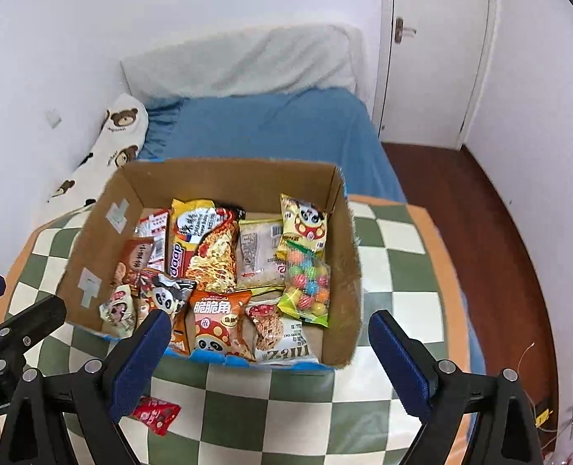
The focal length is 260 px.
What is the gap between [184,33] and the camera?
1.18m

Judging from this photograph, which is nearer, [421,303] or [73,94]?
[421,303]

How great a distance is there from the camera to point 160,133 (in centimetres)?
127.0

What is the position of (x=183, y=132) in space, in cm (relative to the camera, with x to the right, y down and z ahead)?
(-55.5, -55.0, 124.7)

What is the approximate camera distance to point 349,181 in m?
0.93

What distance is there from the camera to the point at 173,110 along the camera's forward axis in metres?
1.40

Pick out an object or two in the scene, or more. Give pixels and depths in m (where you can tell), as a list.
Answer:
- green-and-white checked table (396,274): 0.356 m
- cardboard box (100,245): 0.304 m
- yellow-red noodle pack (204,245): 0.336 m
- cable (546,430)

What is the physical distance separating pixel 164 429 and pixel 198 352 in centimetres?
18.0

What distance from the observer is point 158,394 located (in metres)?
0.26

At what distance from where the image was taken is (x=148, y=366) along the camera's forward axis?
77 mm

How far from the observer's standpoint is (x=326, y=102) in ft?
4.43

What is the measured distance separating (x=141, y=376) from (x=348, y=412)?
284mm

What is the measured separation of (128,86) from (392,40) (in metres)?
1.85

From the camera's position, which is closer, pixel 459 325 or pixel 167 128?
pixel 459 325

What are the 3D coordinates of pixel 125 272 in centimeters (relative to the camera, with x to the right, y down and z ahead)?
(-23.7, 5.8, 32.2)

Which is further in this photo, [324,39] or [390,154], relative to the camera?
[390,154]

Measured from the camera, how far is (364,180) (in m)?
0.93

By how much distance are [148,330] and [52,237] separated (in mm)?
535
